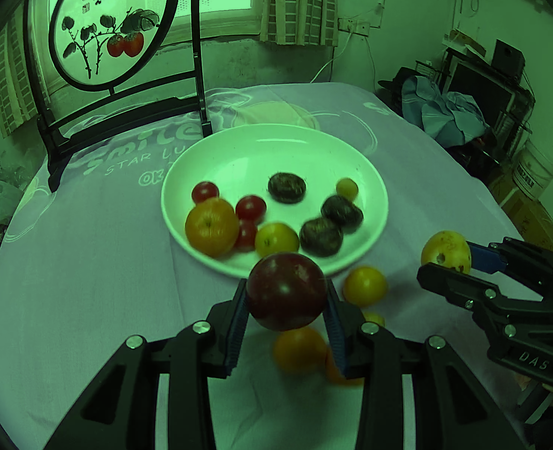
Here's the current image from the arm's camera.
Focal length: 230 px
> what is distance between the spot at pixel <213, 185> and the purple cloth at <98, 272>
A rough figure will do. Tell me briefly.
17 cm
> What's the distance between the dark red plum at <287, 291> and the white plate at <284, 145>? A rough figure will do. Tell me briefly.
That's roughly 27 cm.
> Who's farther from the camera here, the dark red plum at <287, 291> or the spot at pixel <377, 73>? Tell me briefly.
Looks like the spot at pixel <377, 73>.
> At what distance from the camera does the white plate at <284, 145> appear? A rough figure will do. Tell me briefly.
33 cm.
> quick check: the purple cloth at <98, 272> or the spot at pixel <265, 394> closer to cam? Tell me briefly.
The spot at pixel <265, 394> is closer to the camera.
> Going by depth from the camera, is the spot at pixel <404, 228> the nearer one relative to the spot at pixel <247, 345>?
Nope
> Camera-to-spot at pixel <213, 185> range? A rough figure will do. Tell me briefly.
The spot at pixel <213, 185> sits about 24 cm away.
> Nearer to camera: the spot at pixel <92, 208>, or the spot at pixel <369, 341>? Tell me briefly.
The spot at pixel <369, 341> is in front.
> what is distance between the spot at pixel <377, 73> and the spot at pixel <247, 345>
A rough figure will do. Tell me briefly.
It comes to 141 cm.
